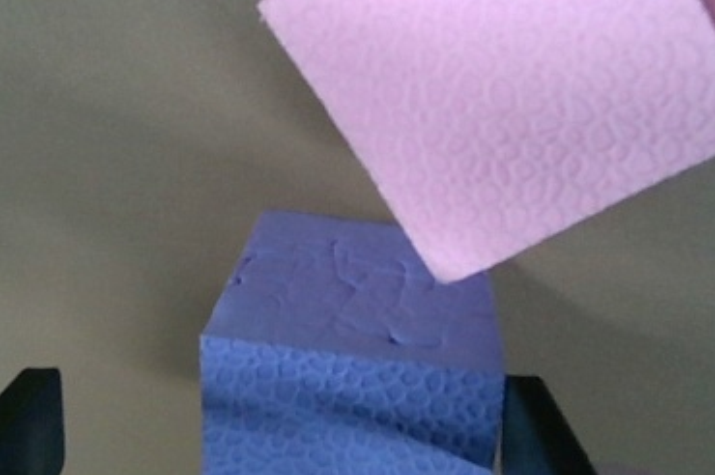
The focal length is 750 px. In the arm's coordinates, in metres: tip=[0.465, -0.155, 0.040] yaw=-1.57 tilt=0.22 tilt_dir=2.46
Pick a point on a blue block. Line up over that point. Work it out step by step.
Blue block: pixel (352, 371)
Going straight down, the gripper lands at: (283, 412)
Gap right in the image ~ 0.017 m
Gap up in the image ~ 0.021 m
Image right, in the arm's axes = (cos(yaw), sin(yaw)) = (cos(-1.57), sin(-1.57)) = (0.001, -1.000)
Image up, in the arm's axes = (-sin(yaw), cos(yaw)) = (1.000, 0.001)
Move = gap right * image right + gap up * image up = 0.017 * (0.001, -1.000) + 0.021 * (1.000, 0.001) = (0.021, -0.017) m
Goal = tip + move = (0.465, -0.155) + (0.021, -0.017) = (0.486, -0.172) m
Distance to move = sqrt(0.021**2 + (-0.017)**2) = 0.027 m
Lined up already (within 0.02 m)? 0.027 >= 0.02, so no
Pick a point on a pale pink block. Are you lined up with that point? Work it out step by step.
Pale pink block: pixel (511, 49)
Going straight down, the gripper lands at: (283, 412)
Gap right in the image ~ 0.044 m
Gap up in the image ~ 0.083 m
Image right, in the arm's axes = (cos(yaw), sin(yaw)) = (cos(-1.57), sin(-1.57)) = (0.001, -1.000)
Image up, in the arm's axes = (-sin(yaw), cos(yaw)) = (1.000, 0.001)
Move = gap right * image right + gap up * image up = 0.044 * (0.001, -1.000) + 0.083 * (1.000, 0.001) = (0.083, -0.044) m
Goal = tip + move = (0.465, -0.155) + (0.083, -0.044) = (0.548, -0.199) m
Distance to move = sqrt(0.083**2 + (-0.044)**2) = 0.094 m
Lined up (within 0.02 m)? 0.094 >= 0.02, so no
